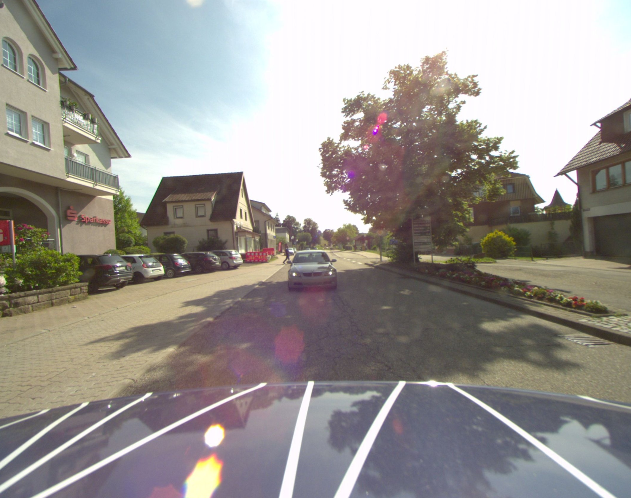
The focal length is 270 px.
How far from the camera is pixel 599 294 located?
7.58 metres

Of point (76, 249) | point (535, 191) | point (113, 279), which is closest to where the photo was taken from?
point (113, 279)

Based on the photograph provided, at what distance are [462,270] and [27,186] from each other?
2043cm

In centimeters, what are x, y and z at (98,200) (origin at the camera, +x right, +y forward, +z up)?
(-1429, 1745, 319)

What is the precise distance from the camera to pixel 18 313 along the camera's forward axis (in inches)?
276

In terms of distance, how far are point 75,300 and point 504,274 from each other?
1745 cm

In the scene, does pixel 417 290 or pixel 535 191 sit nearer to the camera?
pixel 417 290

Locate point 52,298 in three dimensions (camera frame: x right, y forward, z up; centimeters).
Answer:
(-791, 795, -149)

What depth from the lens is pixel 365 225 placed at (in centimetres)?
2006

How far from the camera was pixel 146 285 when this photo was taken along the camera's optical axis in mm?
13933

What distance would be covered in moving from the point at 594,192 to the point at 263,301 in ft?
67.8

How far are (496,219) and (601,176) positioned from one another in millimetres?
22110

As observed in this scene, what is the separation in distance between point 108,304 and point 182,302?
2430 mm

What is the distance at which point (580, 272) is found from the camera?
12657 mm

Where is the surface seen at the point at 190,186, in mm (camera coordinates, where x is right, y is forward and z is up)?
(-14651, 31174, 7255)

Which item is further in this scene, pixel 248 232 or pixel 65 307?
pixel 248 232

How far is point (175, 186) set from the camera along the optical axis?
3128 centimetres

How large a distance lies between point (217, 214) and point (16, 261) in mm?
20144

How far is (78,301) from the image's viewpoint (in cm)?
884

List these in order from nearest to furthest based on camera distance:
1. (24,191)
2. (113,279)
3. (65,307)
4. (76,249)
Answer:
(65,307) → (113,279) → (24,191) → (76,249)

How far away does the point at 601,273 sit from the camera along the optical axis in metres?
11.9

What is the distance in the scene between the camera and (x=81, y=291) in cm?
901

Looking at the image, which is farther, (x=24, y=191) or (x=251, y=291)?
(x=24, y=191)
